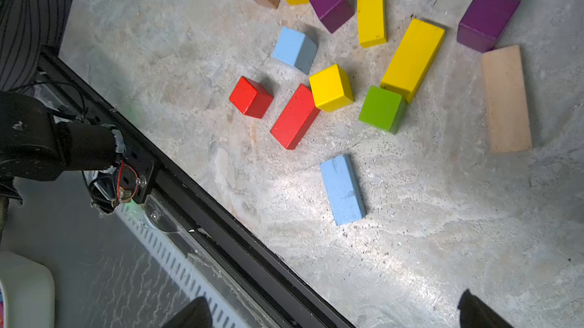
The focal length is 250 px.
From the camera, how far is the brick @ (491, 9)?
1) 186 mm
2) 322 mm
1) 186 mm

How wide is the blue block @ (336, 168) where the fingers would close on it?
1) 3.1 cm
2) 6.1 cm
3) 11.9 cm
1) 3.1 cm

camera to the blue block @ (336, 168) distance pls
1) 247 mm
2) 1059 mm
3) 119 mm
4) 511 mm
1) 247 mm

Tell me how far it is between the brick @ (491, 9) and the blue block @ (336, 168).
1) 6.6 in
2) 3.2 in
1) 6.6 in

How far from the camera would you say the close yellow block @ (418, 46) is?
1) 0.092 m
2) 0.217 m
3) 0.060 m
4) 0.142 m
2) 0.217 m

